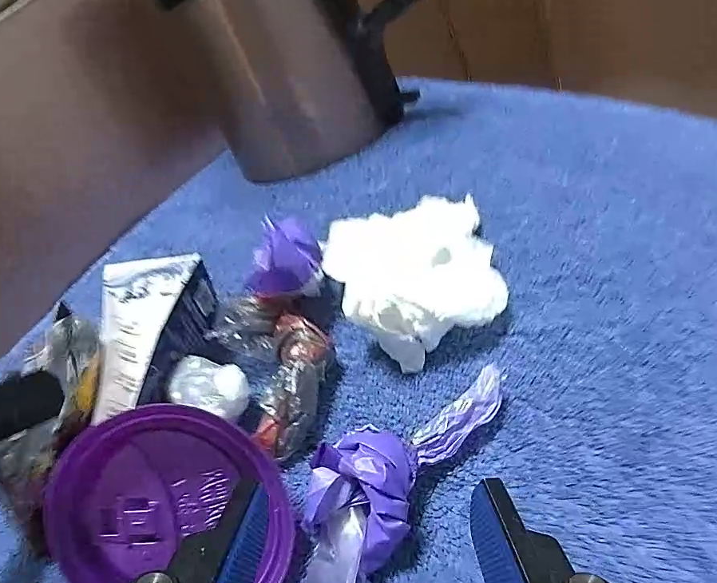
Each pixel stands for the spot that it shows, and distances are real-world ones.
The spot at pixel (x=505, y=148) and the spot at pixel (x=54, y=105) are 383 millimeters apart.
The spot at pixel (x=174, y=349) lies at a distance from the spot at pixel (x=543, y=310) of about 156 millimeters.
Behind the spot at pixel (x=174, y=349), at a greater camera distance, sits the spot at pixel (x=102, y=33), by 172 millimeters.
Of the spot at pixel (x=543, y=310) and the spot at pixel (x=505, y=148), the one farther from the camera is the spot at pixel (x=505, y=148).
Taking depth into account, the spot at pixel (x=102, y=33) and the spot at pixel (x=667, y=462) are 517 millimeters apart.
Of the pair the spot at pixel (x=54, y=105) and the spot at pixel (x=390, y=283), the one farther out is the spot at pixel (x=54, y=105).
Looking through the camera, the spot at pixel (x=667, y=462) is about 126 millimeters away.
